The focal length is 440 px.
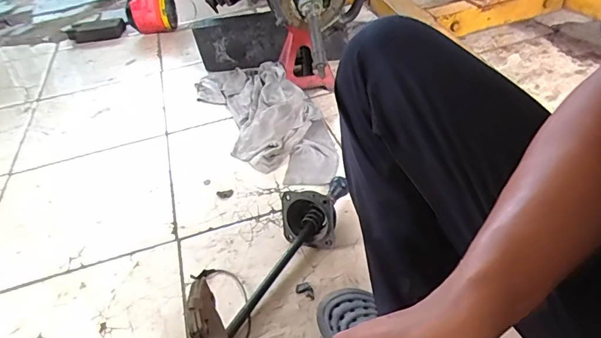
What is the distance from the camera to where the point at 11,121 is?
123.5 cm

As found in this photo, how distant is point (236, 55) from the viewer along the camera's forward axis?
132.3 cm

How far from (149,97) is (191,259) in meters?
0.688

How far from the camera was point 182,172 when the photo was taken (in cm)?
101.7

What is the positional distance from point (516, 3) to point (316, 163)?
0.654m

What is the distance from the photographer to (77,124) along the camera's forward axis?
3.903 ft

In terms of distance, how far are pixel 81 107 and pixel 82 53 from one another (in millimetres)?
356

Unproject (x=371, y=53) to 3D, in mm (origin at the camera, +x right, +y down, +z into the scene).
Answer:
(75, -122, 465)

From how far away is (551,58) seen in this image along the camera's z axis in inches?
45.08

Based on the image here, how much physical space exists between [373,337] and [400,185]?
0.200 metres

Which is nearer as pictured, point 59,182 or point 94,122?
point 59,182

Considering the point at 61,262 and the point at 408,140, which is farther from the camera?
the point at 61,262

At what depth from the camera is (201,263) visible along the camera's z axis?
2.669 ft

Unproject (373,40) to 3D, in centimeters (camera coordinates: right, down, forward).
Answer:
(7.8, -13.7, 46.9)

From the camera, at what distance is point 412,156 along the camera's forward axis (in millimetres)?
455

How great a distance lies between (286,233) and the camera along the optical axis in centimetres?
82.4

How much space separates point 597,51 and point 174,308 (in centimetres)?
119.2

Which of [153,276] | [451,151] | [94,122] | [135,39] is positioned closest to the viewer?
[451,151]

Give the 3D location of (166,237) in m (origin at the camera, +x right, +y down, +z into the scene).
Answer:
(-0.264, 0.135, 0.868)

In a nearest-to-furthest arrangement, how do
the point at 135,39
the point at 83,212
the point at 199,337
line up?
1. the point at 199,337
2. the point at 83,212
3. the point at 135,39

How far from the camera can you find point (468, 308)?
11.44 inches

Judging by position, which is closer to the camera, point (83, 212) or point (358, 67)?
point (358, 67)

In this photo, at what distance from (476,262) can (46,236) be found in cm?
86.6
